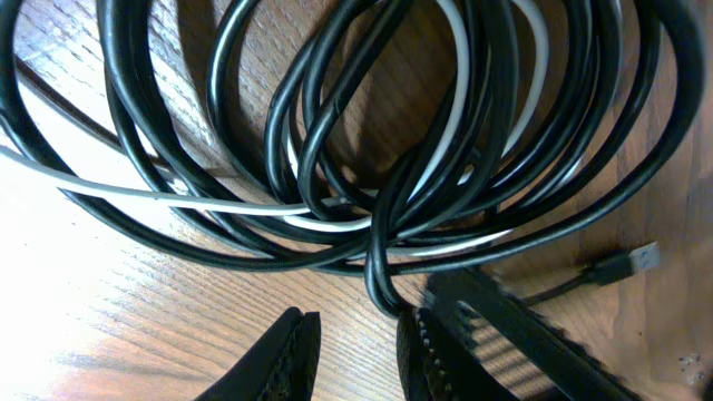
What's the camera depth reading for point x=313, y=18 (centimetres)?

approximately 8.9cm

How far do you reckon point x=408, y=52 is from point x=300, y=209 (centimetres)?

approximately 5.3cm

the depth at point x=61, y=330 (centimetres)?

approximately 14.6cm

